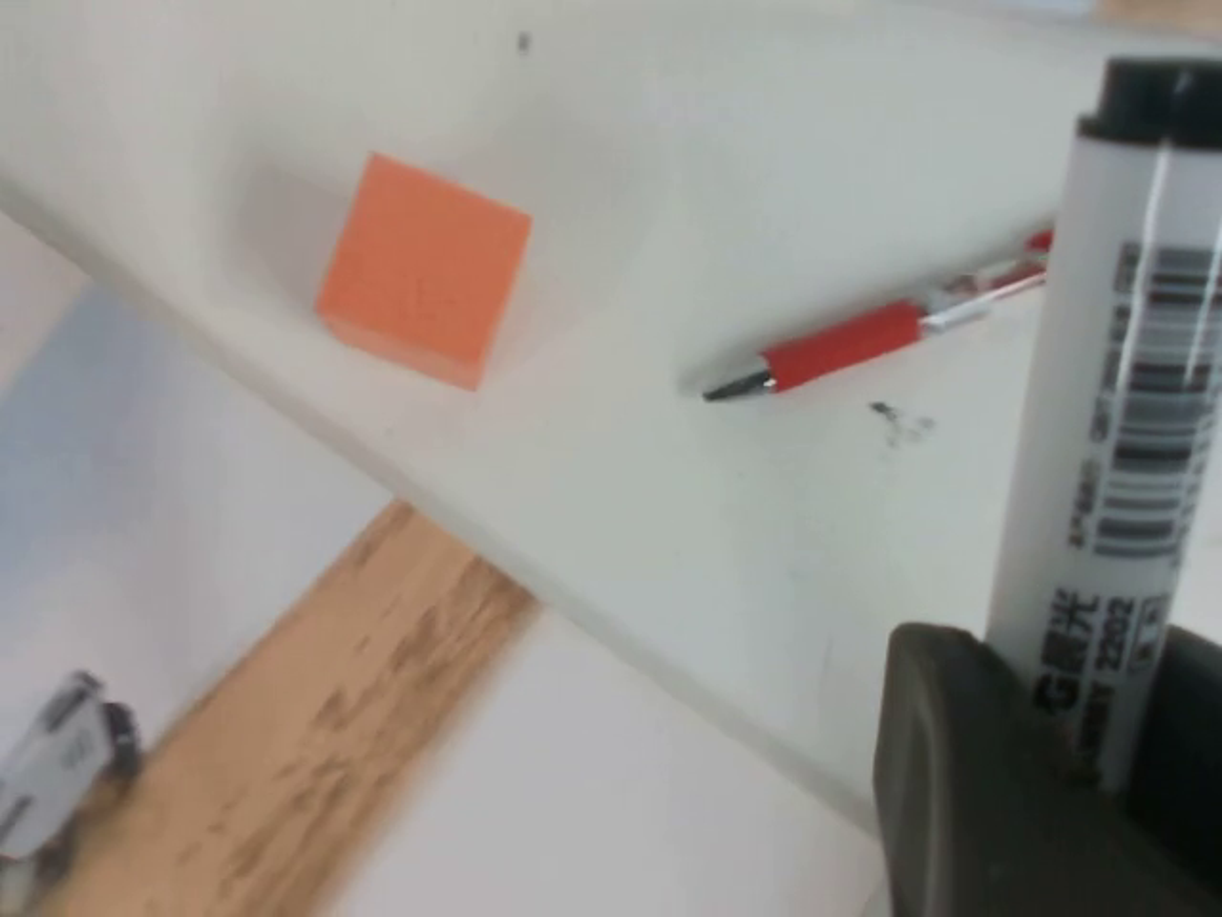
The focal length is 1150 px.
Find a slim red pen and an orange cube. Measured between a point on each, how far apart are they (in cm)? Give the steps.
Slim red pen: at (871, 342), depth ≈ 28.6 cm
Orange cube: at (422, 266), depth ≈ 24.4 cm
Difference across the image ≈ 10.5 cm
Depth difference = 28.6 - 24.4 = 4.2 cm
Distance = √(difference across the image² + depth difference²) = √(10.5² + 4.2²) = 11.3 cm
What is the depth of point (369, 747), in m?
0.26
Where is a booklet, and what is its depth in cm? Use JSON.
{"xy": [188, 501], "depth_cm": 25.8}
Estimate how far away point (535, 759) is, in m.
0.27
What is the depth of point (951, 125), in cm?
29.0
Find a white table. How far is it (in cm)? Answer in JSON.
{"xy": [671, 172], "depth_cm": 27.9}
